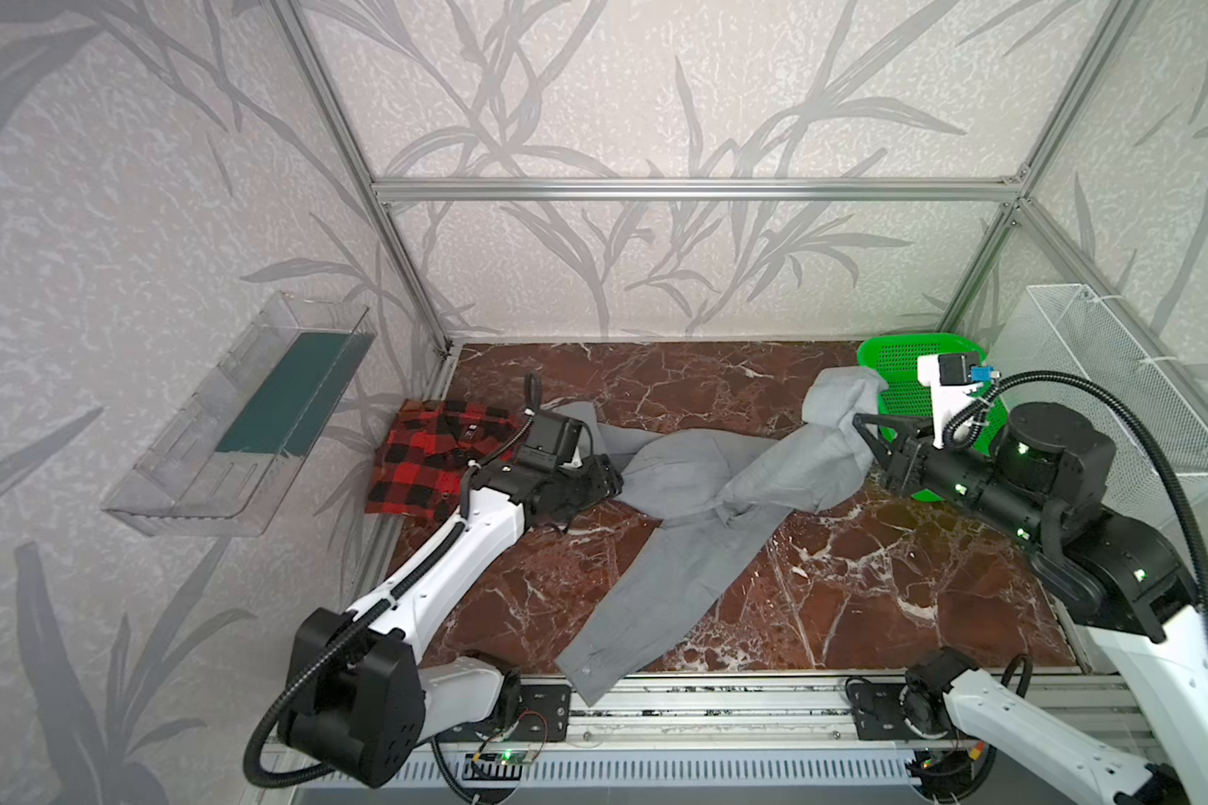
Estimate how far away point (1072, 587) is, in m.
0.397
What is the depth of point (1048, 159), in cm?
91.6
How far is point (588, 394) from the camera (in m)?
1.154
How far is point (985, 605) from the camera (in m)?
0.862
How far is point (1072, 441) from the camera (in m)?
0.396
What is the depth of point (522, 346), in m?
1.243
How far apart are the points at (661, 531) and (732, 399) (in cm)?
34.8
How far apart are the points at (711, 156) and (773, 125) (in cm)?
11.8
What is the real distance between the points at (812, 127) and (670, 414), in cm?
60.5
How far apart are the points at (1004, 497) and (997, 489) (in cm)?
0.9
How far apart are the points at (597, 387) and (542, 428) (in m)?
0.506
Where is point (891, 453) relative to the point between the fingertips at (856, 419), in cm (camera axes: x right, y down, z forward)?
2.2, 3.4, -4.4
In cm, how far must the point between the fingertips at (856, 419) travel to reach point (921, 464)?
10.2
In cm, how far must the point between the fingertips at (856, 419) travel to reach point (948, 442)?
12.0
